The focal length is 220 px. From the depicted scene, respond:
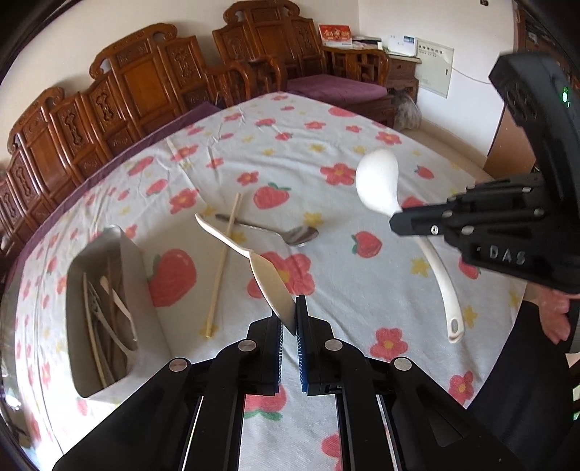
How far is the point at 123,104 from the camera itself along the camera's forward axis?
2.427 feet

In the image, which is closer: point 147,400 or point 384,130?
point 147,400

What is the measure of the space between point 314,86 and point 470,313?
44.16 inches

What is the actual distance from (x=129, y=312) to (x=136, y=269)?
86mm

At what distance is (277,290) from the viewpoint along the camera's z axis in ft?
0.387

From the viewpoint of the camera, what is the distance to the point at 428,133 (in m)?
1.353

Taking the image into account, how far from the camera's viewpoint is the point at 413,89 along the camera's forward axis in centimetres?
116.5

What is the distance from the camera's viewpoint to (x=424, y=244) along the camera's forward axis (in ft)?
0.471

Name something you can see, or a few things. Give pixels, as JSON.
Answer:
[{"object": "wall panel", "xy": [434, 66]}, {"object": "red box", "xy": [335, 35]}]

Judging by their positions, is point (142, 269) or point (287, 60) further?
point (287, 60)

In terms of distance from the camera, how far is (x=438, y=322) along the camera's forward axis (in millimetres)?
175

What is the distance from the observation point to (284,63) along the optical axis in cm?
61.3

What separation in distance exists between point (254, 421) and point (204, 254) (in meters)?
0.191

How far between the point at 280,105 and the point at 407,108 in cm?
133.3

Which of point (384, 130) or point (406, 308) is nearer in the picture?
point (406, 308)

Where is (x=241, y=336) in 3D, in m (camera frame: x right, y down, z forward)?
(-0.045, 0.084, 0.194)

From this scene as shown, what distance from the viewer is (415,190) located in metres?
0.280

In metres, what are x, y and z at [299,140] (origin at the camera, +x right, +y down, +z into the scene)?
(0.018, -0.201, 0.388)
